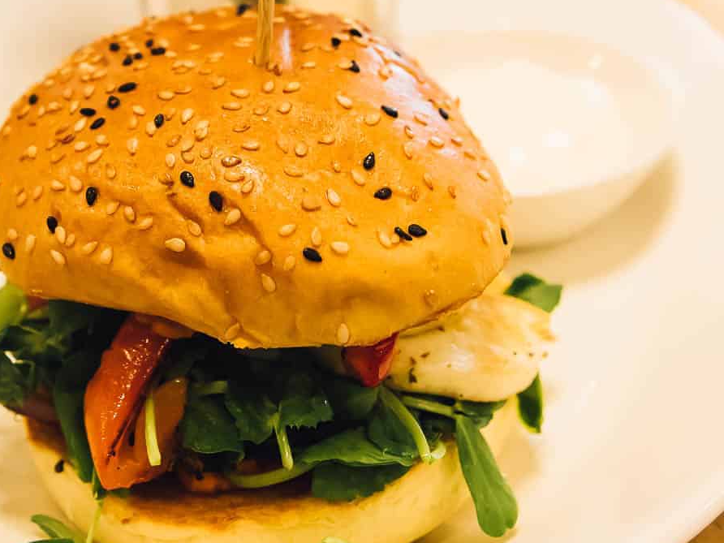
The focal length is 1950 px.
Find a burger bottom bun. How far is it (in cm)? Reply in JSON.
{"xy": [258, 513], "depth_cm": 40.3}
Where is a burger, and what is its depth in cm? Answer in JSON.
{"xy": [256, 295], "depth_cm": 40.0}
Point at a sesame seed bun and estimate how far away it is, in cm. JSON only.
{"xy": [245, 183], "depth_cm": 40.8}
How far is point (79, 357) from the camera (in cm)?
43.1
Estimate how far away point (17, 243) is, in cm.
42.3
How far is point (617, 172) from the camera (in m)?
0.495
